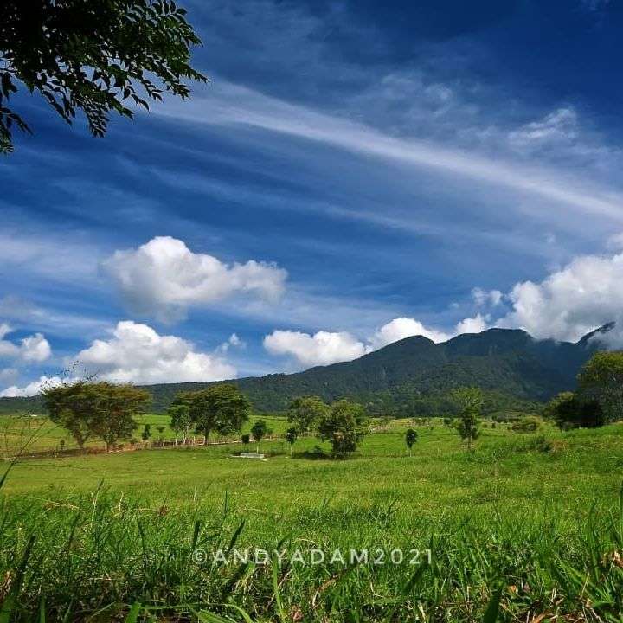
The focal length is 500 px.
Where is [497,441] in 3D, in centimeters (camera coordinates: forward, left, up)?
(2894, -1080, -758)

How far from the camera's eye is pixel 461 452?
31219 mm

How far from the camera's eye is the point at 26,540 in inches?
104

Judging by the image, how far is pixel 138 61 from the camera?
833 cm

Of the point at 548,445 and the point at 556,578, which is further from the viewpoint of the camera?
the point at 548,445

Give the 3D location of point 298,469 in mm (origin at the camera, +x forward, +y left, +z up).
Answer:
(37844, 1021, -12018)

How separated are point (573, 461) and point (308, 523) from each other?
801 inches

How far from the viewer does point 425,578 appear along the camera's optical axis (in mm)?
1828

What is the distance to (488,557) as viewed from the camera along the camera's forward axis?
2121 millimetres

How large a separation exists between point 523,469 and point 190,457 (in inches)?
2541

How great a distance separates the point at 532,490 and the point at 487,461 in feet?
32.8

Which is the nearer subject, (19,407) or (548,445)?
(19,407)

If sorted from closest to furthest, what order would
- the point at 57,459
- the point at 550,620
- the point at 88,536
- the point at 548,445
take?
1. the point at 550,620
2. the point at 88,536
3. the point at 548,445
4. the point at 57,459

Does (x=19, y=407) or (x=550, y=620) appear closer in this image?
(x=550, y=620)

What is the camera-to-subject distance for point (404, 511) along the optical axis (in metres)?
8.29

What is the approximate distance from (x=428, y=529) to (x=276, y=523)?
181cm

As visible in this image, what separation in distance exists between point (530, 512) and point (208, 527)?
364cm

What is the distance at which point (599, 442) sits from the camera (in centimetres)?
2336

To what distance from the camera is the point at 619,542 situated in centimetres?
204

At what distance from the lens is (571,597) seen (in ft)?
5.03

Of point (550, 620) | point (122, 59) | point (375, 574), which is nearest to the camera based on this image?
point (550, 620)

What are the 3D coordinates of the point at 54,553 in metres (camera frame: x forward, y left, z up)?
(2.39, 1.24, -1.16)

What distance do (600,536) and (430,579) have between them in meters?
0.98
